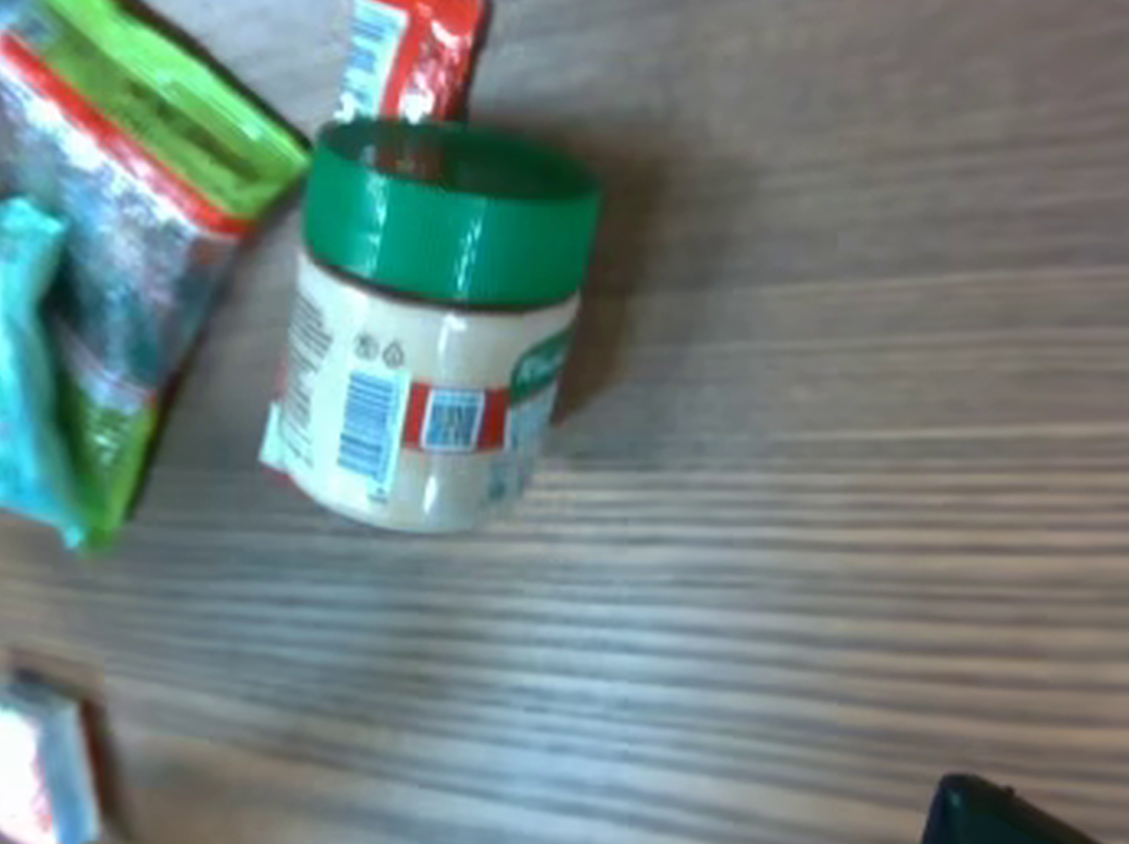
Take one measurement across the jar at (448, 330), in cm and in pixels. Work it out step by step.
True size: about 6.2 cm
Opposite edges: (295, 303), (566, 352)
Apparent size = sqrt((566 - 295)^2 + (352 - 303)^2) = 275 px
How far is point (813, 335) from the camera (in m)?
0.25
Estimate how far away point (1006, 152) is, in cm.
21.5
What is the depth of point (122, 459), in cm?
36.5
